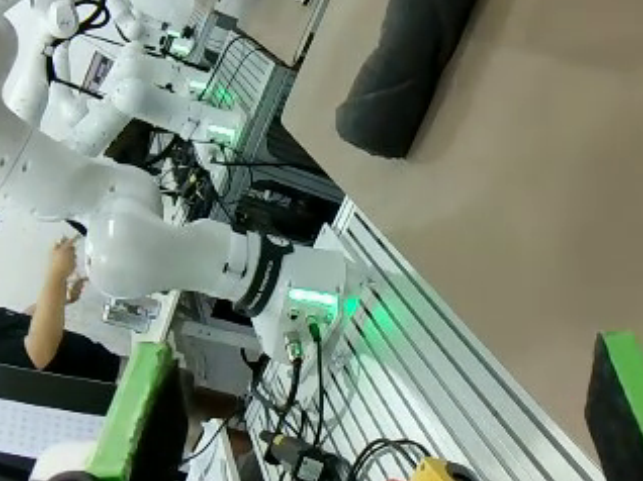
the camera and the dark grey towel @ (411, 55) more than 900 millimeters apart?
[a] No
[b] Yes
a

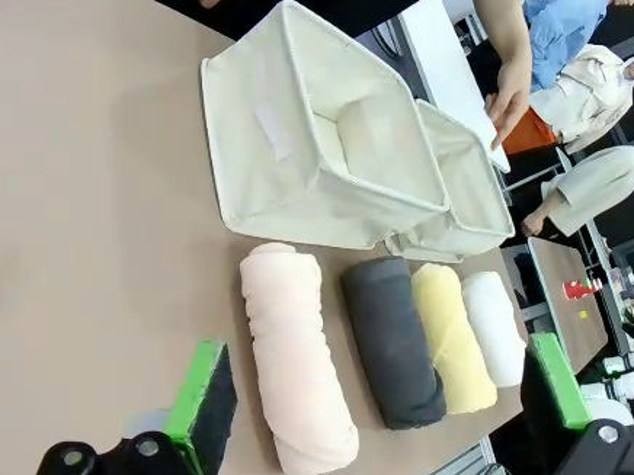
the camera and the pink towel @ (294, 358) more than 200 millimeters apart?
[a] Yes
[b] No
a

